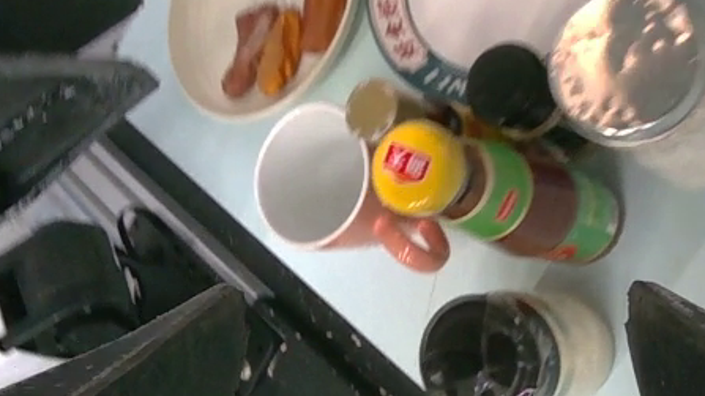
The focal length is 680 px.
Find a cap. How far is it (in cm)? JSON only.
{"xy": [420, 168], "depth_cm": 23.5}
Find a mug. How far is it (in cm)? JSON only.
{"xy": [322, 212], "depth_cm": 41.8}
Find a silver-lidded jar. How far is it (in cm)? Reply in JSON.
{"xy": [647, 97], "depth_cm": 23.9}
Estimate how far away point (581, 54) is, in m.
0.253
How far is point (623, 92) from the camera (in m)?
0.244
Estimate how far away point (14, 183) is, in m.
0.260
